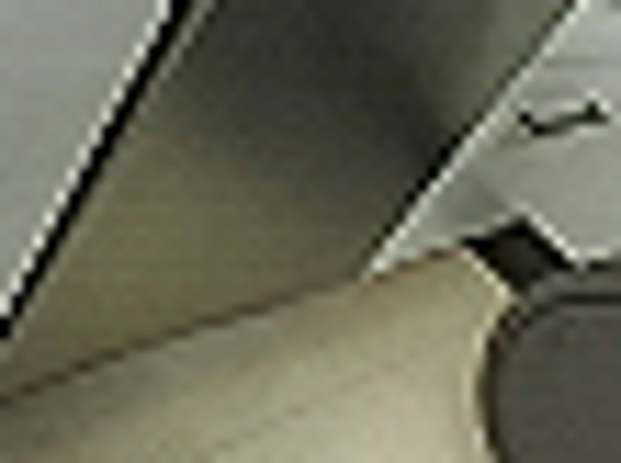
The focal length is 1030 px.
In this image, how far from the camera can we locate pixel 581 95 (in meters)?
1.521

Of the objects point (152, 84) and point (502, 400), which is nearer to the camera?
point (502, 400)

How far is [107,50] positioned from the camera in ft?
2.128

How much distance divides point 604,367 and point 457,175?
0.958 m

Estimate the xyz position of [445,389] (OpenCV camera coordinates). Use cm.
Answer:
(19.2, 22.2, 149.1)

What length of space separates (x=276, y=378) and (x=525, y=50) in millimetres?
508

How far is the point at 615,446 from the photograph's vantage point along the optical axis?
1.456 ft

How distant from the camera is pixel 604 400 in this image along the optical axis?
1.460ft

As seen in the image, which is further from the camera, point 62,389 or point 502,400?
point 62,389

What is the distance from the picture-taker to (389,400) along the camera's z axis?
139.8 centimetres

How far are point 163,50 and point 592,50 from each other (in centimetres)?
87.0

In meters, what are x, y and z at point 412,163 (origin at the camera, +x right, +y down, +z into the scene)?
(0.122, -0.083, 1.227)

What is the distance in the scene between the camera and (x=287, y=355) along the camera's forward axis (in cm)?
135.3

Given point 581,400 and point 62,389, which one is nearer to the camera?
point 581,400

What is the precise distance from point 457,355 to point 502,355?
112.1cm

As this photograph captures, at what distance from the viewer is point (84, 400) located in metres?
1.107

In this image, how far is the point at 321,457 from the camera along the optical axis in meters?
1.240

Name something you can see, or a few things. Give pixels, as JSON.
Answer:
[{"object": "dishwasher", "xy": [378, 16]}]
